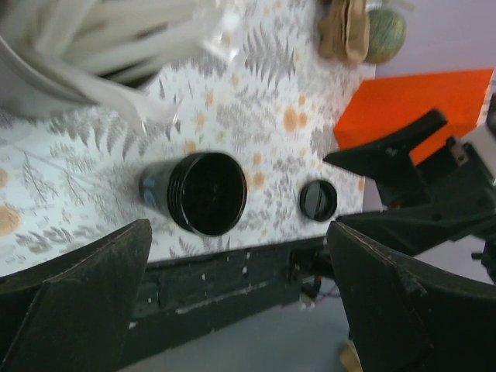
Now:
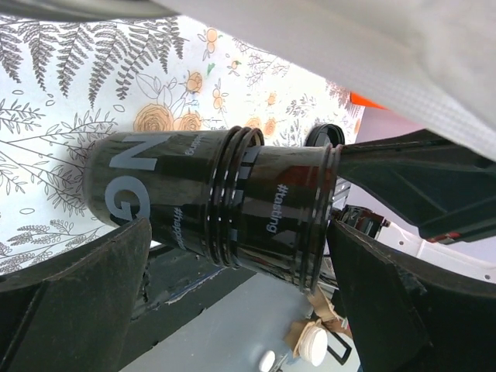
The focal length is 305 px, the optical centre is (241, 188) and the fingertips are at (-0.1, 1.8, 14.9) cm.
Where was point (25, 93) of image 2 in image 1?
[89, 152]
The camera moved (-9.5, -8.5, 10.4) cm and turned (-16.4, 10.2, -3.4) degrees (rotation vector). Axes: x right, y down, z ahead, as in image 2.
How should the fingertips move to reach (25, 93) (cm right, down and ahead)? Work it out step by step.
Same point in image 1: (89, 152)
Lens distortion: small
Without the rotation = (89, 152) rotated by (16.4, -10.2, 3.4) degrees = (1, 34)
Disparity in y = 34 - 93 = -59 px
Pixels from centre = 34 - 188 = -154 px
Depth = (focal length * move down - pixels from centre * move ahead) / disparity = (305 * (-8.5) - (-154) * 10.4) / (-59) = (-2592.5 - (-1601.6)) / (-59) = -990.9 / (-59) = 16.8 cm
Right of the camera ≈ -12.1 cm
Down from the camera ≈ -5.3 cm
Offset = (right, down, depth) - fingertips = (-12.1, -5.3, 16.8) - (-0.1, 1.8, 14.9) = (-12.0, -7.1, 1.9) cm
Between the fingers? no
